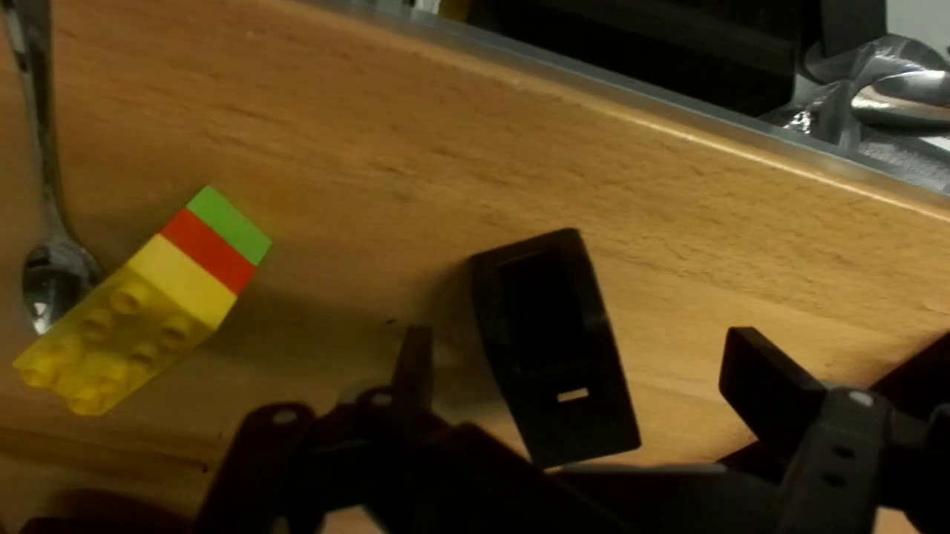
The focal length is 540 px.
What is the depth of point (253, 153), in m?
0.190
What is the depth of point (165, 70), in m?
0.175
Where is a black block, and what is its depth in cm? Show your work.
Position in the image: (556, 374)
Edge pixels: (491, 370), (613, 334)
Size in pixels = sqrt((613 - 491)^2 + (370 - 334)^2) = 127 px
Actual size ≈ 4.5 cm
Distance = focal length * actual size / size in pixels = 540 * 4.5 / 127 = 19.1 cm
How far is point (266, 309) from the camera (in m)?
0.229
